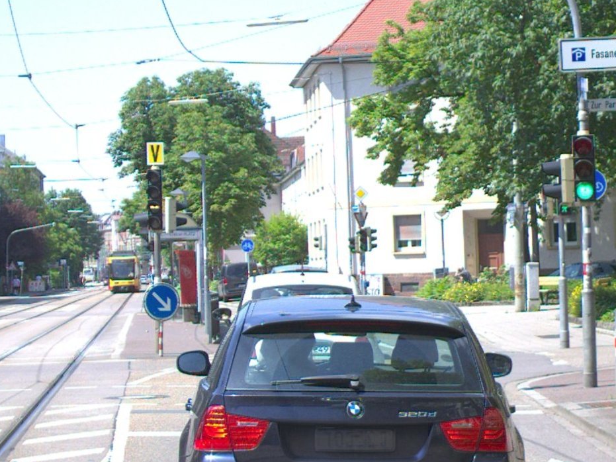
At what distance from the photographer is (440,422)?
34.4 ft

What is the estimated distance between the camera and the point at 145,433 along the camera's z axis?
70.1 ft

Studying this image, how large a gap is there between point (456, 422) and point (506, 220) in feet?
222

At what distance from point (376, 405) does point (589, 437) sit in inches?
428

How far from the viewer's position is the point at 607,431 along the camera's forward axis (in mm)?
21434

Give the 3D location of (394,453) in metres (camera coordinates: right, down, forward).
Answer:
(0.40, 1.03, 10.60)

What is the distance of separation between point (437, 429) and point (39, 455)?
8.81 metres

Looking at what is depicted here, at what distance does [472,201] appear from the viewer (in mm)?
76409

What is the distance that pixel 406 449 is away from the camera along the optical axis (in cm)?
1055

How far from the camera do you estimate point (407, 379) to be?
10.7 m

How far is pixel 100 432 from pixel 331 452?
35.6ft

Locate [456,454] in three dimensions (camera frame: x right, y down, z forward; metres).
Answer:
(0.70, 1.04, 10.58)

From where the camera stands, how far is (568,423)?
22.5 meters

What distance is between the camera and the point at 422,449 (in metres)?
10.5

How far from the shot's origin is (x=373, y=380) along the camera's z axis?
11.3 meters

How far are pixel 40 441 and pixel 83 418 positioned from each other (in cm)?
274

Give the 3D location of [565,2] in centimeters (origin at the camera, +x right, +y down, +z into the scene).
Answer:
(529, -466, 4676)
